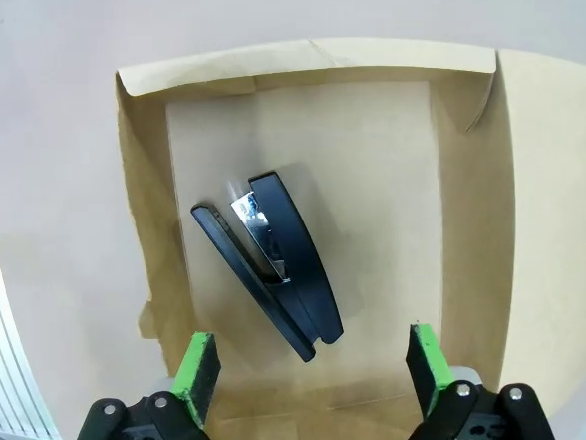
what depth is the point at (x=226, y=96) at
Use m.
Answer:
0.224 m
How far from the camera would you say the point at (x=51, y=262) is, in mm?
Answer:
232 mm
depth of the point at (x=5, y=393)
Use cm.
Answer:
38.3 cm
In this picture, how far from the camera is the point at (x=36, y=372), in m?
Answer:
0.242 m
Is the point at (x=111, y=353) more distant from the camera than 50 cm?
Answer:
No
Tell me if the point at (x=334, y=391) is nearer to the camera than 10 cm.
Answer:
No
